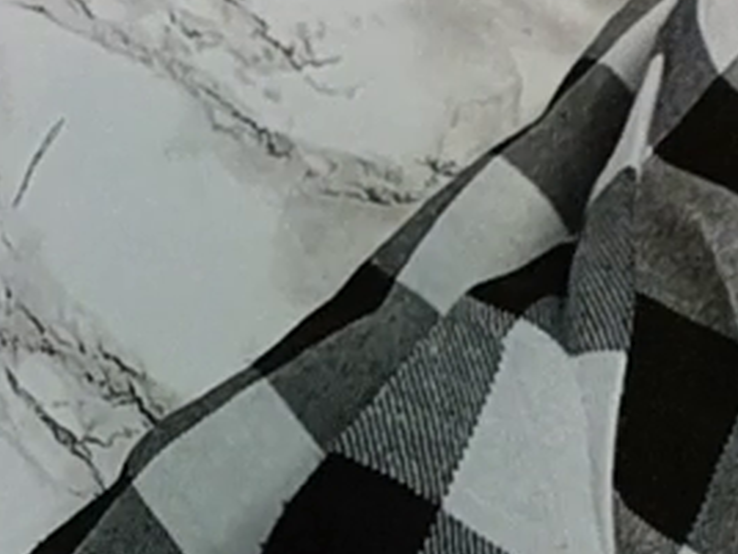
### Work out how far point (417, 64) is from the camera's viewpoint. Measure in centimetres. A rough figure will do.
26

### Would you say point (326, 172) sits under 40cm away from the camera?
yes

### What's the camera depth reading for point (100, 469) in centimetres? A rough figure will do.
23

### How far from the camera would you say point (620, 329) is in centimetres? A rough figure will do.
20

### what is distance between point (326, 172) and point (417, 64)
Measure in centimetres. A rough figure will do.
4

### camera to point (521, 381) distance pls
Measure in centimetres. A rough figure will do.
18

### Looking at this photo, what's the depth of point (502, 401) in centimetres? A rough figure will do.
18

